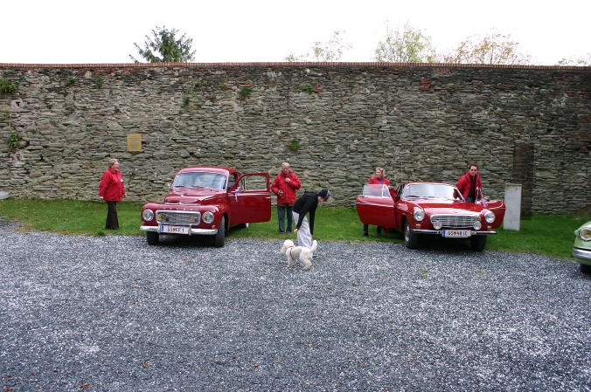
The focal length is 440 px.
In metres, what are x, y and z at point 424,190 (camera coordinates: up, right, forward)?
(0.11, 2.76, 9.35)

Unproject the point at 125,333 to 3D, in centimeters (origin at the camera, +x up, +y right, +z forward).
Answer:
(-131, -162, 416)

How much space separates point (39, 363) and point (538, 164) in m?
14.1

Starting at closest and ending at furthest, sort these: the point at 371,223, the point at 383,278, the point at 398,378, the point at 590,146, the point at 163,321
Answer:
1. the point at 398,378
2. the point at 163,321
3. the point at 383,278
4. the point at 371,223
5. the point at 590,146

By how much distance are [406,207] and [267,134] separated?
6503 millimetres

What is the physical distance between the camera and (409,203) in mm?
8617

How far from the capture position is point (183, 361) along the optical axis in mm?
3631

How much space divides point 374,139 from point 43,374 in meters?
11.8

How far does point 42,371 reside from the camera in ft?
11.1

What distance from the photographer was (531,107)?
1350 centimetres

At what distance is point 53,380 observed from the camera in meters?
3.26

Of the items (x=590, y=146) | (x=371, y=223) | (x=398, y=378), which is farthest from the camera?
(x=590, y=146)

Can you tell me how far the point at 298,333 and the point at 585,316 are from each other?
10.7 ft

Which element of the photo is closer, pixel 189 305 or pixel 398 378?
pixel 398 378

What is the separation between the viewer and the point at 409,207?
8453mm

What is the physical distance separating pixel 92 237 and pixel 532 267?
8520 millimetres

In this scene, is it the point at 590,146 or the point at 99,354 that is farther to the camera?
the point at 590,146

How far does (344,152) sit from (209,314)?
9839 millimetres

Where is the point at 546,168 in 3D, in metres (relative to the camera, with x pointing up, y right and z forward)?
(0.84, 7.81, 13.59)

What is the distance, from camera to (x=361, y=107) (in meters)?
13.8

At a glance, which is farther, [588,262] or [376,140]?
[376,140]

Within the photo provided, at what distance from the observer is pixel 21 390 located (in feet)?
10.2

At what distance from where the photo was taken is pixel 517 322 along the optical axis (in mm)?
4621
